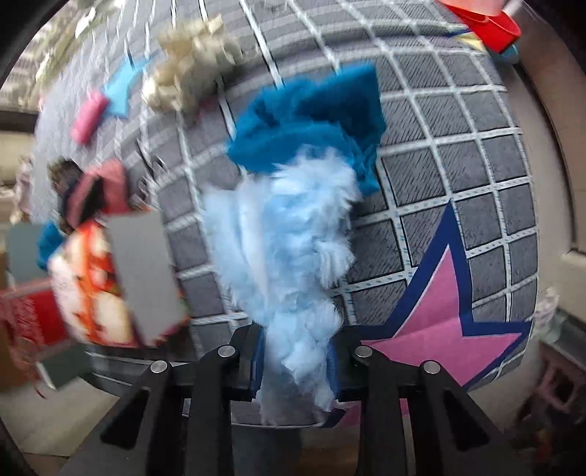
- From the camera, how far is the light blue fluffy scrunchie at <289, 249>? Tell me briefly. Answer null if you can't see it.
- About 10.4 centimeters.
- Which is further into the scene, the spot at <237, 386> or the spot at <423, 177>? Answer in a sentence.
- It would be the spot at <423, 177>.
